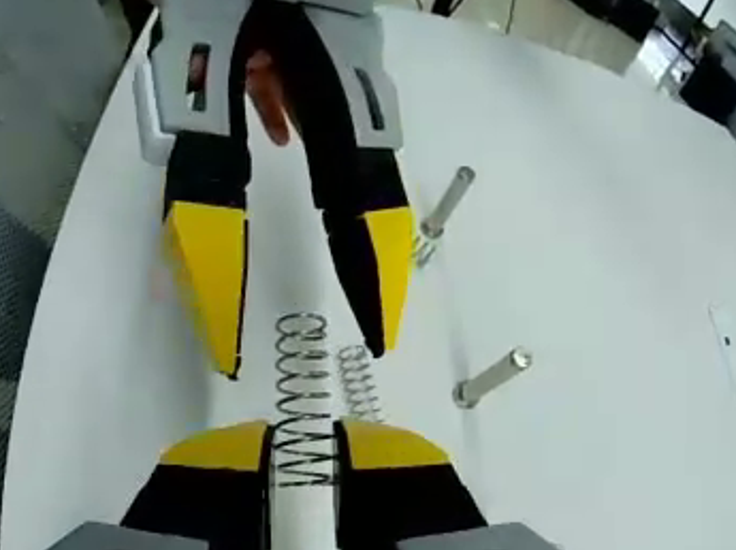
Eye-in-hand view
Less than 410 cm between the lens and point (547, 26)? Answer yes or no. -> yes
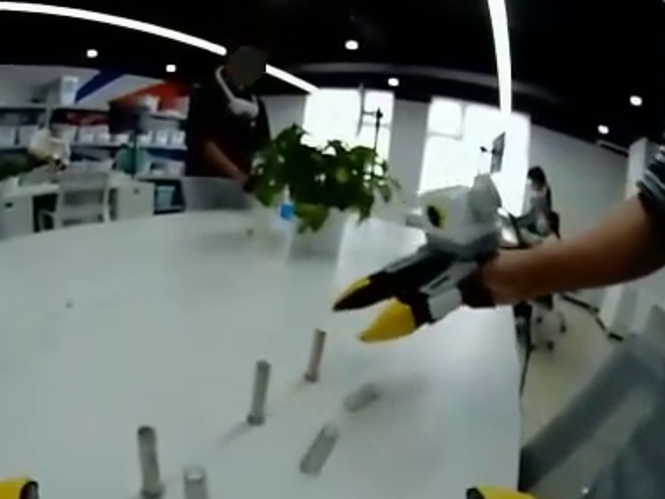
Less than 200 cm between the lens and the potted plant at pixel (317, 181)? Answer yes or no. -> yes
